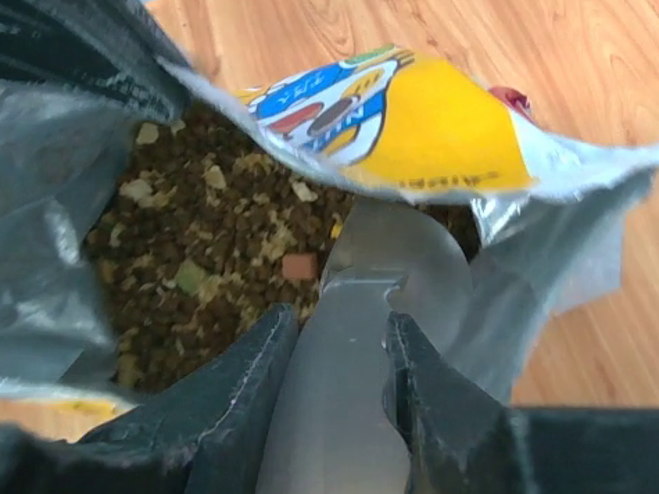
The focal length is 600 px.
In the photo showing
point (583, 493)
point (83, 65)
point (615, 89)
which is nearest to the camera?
point (583, 493)

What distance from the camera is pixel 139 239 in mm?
324

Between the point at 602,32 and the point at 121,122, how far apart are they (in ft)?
1.183

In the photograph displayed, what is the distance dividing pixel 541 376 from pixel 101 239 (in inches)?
10.91

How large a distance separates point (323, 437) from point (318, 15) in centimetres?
48.3

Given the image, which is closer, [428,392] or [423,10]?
[428,392]

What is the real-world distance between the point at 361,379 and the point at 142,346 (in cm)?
22.0

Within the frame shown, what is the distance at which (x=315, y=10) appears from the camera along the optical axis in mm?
527

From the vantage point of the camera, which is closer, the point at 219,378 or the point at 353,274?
the point at 219,378

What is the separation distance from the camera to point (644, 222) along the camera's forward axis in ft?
1.284

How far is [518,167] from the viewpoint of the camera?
174mm

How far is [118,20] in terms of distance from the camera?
14.1 cm

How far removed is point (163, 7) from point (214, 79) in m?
0.111

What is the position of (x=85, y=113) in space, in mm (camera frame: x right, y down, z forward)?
(-112, -62, 281)

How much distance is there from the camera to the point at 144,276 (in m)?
0.319

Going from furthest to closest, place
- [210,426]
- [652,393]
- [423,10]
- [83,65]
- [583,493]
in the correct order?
[423,10] > [652,393] > [83,65] > [210,426] > [583,493]

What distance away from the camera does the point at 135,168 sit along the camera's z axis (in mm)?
332

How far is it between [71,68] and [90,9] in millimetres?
19

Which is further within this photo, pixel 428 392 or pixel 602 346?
pixel 602 346

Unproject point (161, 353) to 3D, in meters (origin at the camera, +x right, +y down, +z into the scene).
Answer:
(-0.086, 0.055, 0.311)

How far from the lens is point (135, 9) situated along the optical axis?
0.470ft

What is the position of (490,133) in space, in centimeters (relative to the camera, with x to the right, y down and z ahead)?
(5.3, -3.7, 19.1)

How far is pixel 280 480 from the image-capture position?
9.4cm
